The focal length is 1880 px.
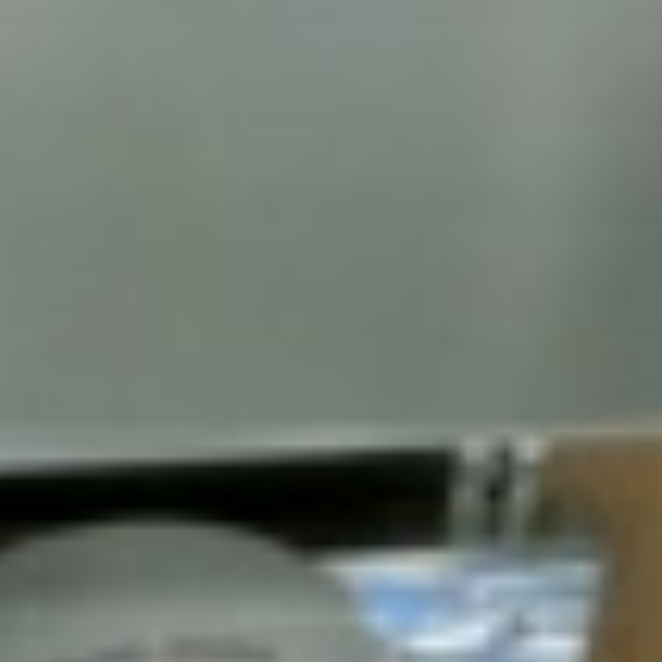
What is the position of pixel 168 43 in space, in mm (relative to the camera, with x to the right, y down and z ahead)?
(-23, -41, 281)

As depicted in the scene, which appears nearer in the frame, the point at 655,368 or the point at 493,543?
the point at 655,368

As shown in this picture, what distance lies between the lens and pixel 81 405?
0.996 feet

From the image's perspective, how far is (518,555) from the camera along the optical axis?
0.477 metres

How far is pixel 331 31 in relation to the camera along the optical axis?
28.5 centimetres

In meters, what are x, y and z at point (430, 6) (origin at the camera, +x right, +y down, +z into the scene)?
(0.015, -0.048, 0.287)

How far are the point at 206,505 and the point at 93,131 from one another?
0.206 meters

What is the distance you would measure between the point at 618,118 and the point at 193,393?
0.080 m

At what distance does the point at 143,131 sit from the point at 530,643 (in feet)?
0.813

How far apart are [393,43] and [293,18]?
0.016 metres

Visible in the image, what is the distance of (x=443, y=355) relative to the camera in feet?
1.033

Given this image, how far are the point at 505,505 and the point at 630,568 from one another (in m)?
0.794

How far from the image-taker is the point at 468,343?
1.033ft

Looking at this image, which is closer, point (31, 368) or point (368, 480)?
point (31, 368)

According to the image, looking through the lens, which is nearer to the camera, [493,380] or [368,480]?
[493,380]

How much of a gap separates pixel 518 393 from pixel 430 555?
0.156 meters

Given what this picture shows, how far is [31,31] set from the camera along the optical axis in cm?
27.5

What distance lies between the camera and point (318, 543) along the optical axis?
1.534 ft

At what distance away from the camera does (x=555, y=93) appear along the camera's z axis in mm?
298

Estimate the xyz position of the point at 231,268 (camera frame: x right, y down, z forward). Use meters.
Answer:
(-0.016, -0.010, 0.298)

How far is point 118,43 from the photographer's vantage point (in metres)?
0.279
